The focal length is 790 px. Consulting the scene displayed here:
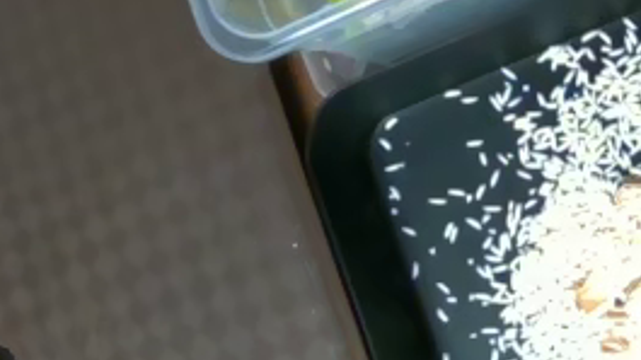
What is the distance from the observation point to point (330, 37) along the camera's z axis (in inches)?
9.35

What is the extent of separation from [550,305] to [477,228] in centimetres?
4.0

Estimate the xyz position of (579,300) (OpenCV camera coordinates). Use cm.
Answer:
(9.7, 4.5, 28.8)

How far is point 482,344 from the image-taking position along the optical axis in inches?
12.04

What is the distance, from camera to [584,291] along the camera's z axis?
287mm

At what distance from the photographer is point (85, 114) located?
380 mm

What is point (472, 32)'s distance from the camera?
0.971 ft

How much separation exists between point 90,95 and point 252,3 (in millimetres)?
152

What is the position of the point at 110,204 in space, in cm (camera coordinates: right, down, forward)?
(-9.5, 1.1, 37.5)

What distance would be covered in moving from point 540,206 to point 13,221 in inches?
9.97

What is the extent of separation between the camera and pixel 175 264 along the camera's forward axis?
1.184ft

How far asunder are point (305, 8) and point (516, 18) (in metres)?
0.088

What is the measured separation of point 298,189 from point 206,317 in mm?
71

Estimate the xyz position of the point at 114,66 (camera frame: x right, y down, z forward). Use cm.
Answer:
(-9.4, -5.3, 37.4)

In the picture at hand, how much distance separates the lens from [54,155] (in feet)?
1.271

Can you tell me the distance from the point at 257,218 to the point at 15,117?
14.0cm

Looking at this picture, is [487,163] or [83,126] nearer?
[487,163]

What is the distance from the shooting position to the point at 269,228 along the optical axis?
0.342 meters

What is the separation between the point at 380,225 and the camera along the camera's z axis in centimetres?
31.9

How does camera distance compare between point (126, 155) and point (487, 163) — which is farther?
point (126, 155)
